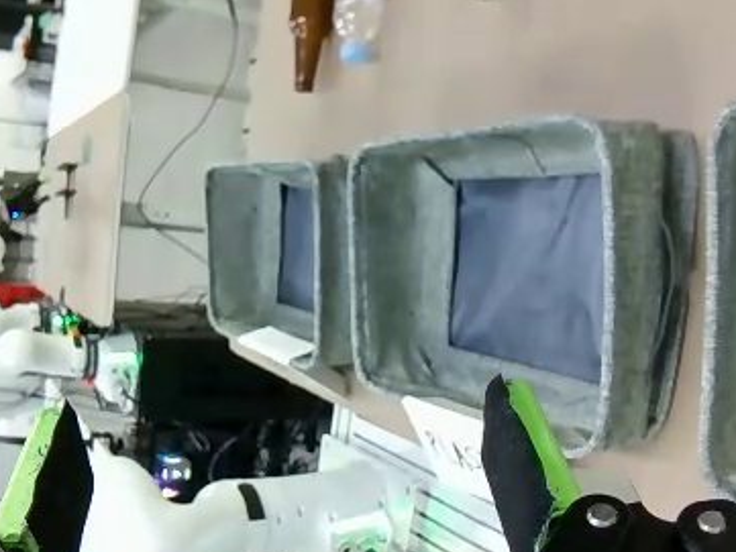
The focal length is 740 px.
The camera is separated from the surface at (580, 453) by forty-seven centimetres.
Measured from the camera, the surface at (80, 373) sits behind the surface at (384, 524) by ninety-one centimetres.
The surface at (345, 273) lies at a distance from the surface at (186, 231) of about one hundred forty-three centimetres.
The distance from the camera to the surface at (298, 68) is ninety-two centimetres.
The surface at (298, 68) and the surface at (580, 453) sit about sixty-three centimetres from each other.
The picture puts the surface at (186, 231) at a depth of two hundred eight centimetres.
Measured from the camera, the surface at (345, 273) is seventy-five centimetres away.
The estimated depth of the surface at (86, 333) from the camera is one hundred ninety-five centimetres.
